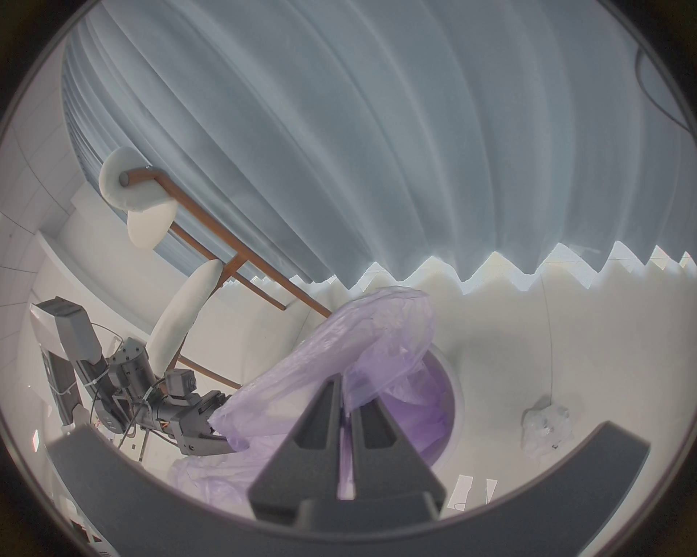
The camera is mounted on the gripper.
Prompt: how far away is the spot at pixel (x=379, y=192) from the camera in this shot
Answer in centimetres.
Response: 40.2

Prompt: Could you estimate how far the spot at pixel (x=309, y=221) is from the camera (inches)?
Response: 20.1

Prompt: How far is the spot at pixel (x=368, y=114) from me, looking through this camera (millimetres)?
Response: 296

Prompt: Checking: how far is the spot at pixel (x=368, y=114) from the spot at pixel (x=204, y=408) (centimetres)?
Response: 54.4

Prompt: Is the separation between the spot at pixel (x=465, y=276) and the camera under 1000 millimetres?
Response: Yes.

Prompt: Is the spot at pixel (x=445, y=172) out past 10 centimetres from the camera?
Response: Yes.

